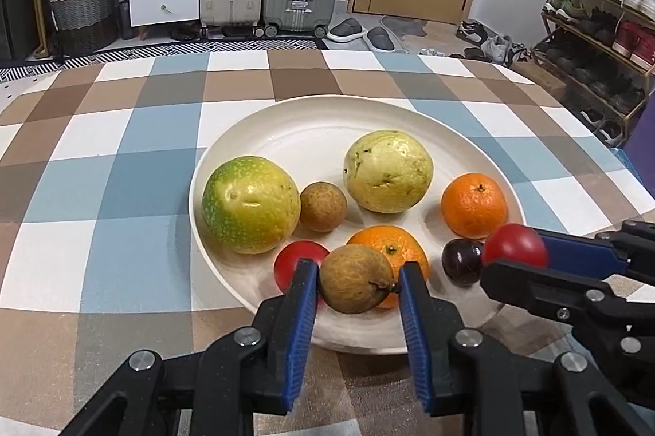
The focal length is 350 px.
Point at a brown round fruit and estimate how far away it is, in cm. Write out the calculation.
Location: (356, 276)
Edges: (322, 296), (387, 260)
Size in the image = √((387 − 322)² + (296 − 260)²) = 74 px
True size ≈ 2.6 cm
Distance from the camera = focal length × true size / size in the image = 350 × 2.6 / 74 = 12.3 cm
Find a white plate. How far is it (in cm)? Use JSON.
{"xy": [305, 134], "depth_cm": 29.4}
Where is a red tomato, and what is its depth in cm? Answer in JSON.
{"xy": [516, 242], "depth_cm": 15.1}
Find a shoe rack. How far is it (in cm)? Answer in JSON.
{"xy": [554, 20], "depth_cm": 162.8}
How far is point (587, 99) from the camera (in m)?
1.532
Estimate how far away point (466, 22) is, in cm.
240.6
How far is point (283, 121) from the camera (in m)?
0.288
